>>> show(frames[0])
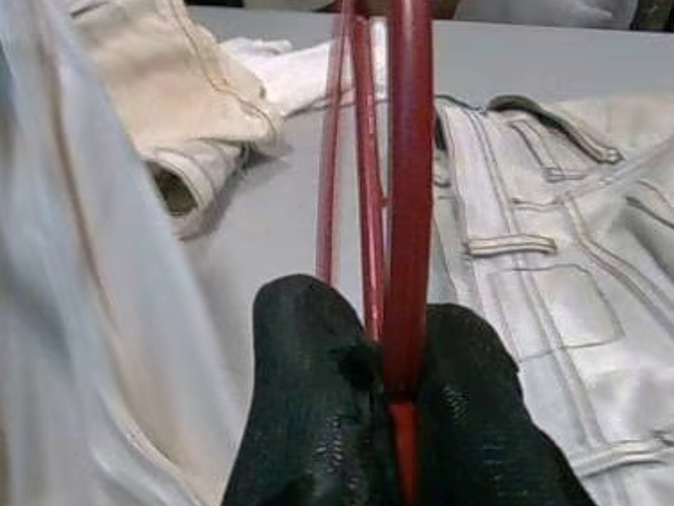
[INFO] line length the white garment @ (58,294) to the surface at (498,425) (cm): 20.9
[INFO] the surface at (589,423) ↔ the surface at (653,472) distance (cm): 3.4
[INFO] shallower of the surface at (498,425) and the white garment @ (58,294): surface at (498,425)
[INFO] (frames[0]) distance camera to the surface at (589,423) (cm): 27.2
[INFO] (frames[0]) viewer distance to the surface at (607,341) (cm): 32.4
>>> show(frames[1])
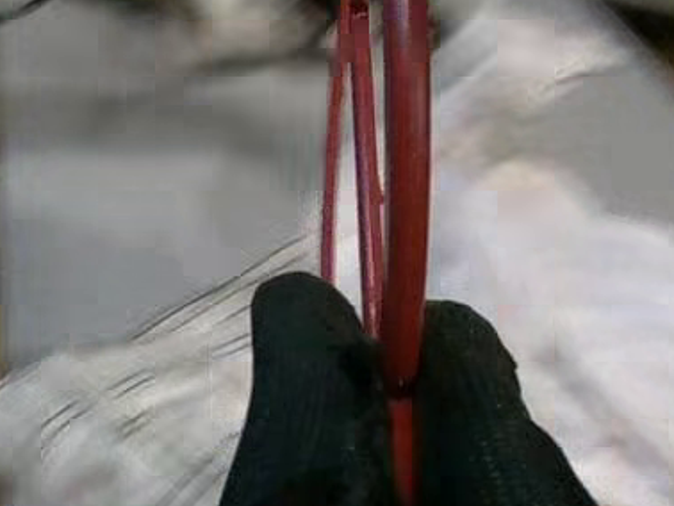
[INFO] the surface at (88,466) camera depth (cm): 24.8
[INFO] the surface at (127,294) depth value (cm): 36.2
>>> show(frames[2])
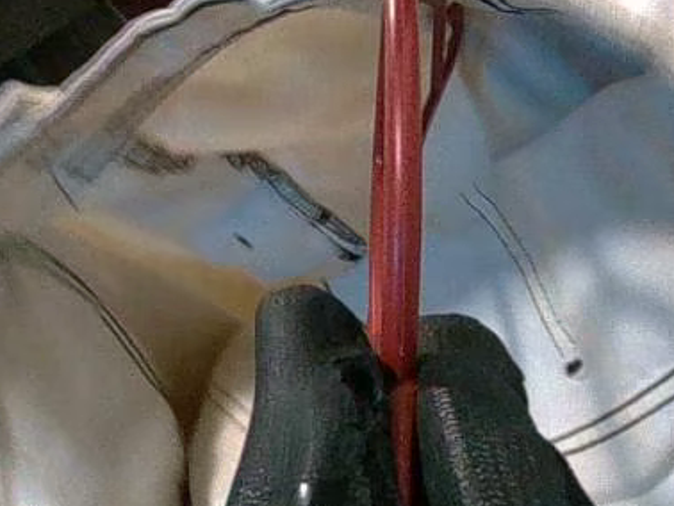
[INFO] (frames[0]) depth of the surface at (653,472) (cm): 24.1
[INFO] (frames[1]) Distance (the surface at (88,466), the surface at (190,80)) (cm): 32.2
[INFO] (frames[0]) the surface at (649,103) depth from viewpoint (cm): 49.2
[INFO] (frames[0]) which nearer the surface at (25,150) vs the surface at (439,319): surface at (439,319)
